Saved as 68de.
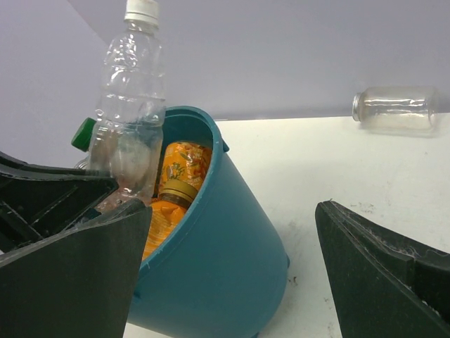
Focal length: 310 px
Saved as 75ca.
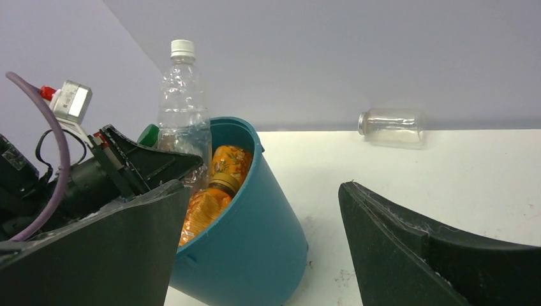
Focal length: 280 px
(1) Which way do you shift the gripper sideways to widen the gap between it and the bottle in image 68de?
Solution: Right
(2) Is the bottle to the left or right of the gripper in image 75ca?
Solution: Left
